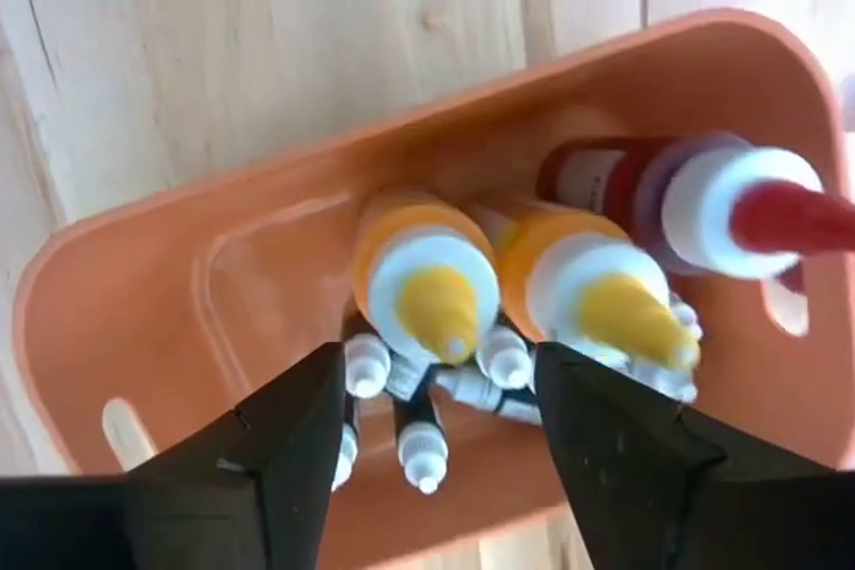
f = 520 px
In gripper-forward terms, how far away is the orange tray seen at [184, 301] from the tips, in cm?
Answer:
Roughly 8.6 cm.
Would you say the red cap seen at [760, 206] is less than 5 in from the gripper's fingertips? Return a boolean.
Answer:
True
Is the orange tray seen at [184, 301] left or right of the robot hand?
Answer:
Left, no doubt.
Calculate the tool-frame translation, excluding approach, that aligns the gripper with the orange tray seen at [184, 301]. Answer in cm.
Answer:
Go 9.4 cm to the left and 2.0 cm down.
